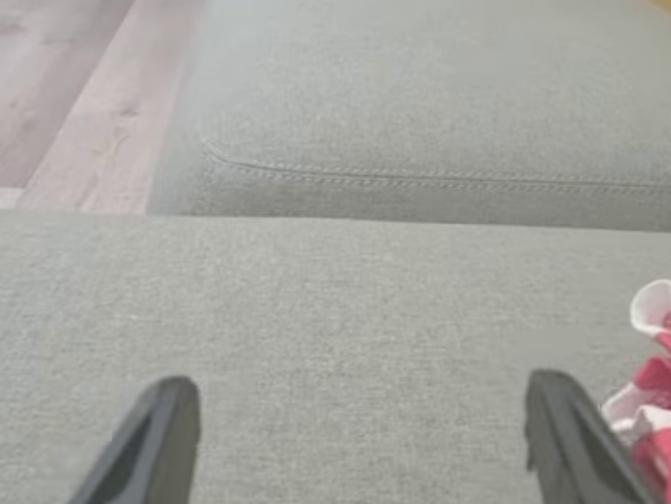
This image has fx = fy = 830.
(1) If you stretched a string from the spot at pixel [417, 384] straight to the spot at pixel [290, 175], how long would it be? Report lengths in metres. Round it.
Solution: approx. 0.30 m
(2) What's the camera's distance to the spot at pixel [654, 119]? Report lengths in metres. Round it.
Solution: approx. 0.62 m
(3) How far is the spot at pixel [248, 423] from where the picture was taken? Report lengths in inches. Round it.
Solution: approx. 10 in
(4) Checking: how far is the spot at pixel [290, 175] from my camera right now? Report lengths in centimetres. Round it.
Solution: approx. 56 cm
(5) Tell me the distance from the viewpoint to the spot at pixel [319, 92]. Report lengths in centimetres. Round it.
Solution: approx. 62 cm
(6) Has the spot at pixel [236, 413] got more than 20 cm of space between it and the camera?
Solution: yep
